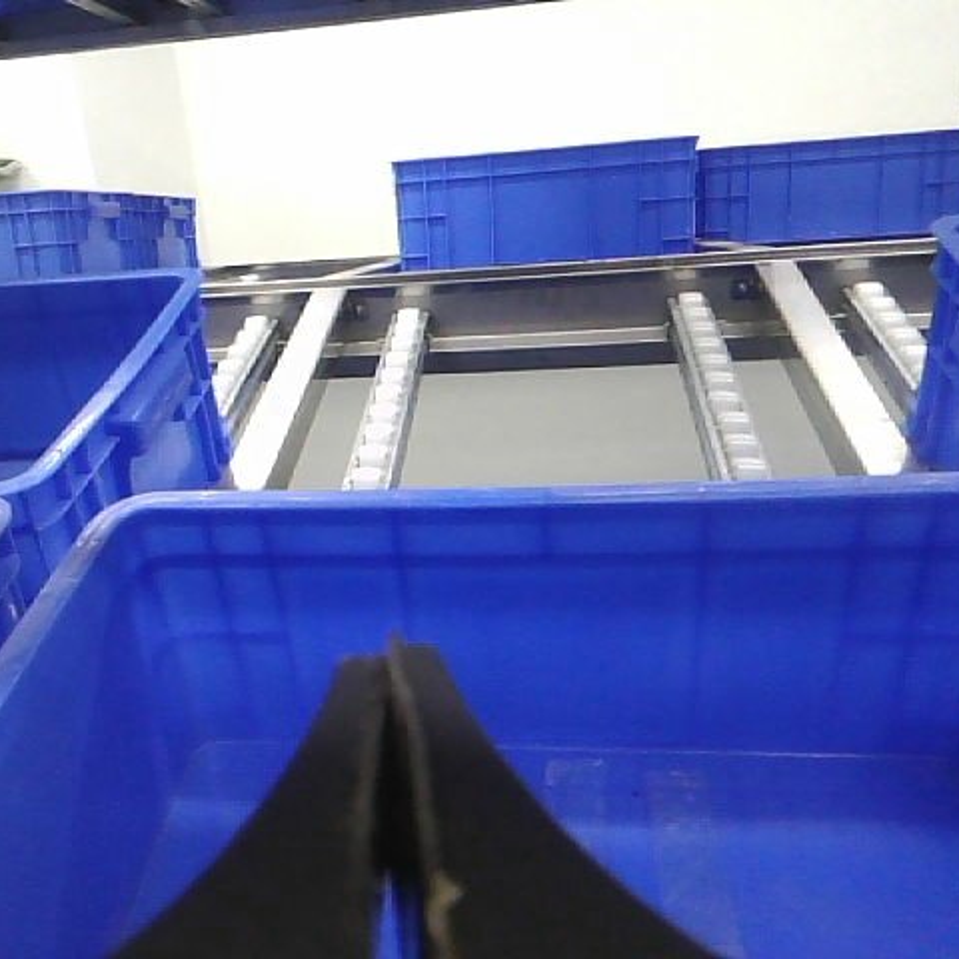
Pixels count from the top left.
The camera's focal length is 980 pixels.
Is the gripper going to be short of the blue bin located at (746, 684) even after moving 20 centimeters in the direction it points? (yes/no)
yes
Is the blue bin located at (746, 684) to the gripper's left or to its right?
Right.
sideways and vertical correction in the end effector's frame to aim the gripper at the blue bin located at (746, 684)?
Right by 17.9 centimeters, down by 19.7 centimeters.
